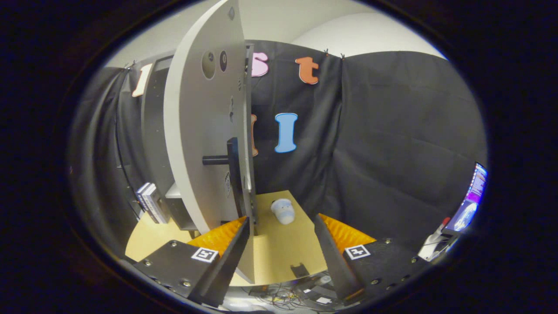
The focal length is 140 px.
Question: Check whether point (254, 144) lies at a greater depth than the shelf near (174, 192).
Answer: Yes.

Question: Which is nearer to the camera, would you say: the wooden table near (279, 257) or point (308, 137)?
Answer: The wooden table near (279, 257).

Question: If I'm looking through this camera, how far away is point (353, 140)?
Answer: About 960 mm.

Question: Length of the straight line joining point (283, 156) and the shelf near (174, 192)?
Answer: About 889 mm.

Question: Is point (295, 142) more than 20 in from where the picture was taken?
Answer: Yes.

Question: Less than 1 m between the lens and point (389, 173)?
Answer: Yes.

